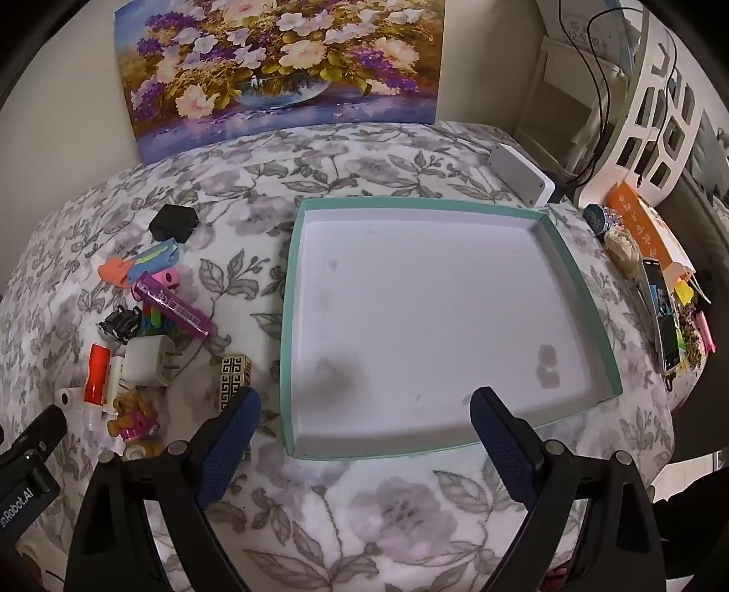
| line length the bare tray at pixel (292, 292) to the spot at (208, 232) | 6.2 inches |
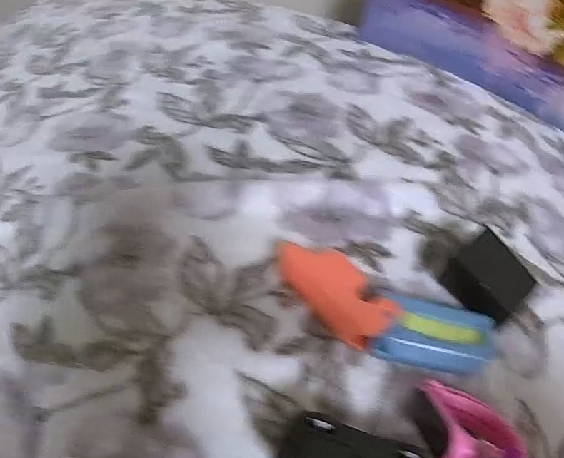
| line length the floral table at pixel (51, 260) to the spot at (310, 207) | 6.6 inches |
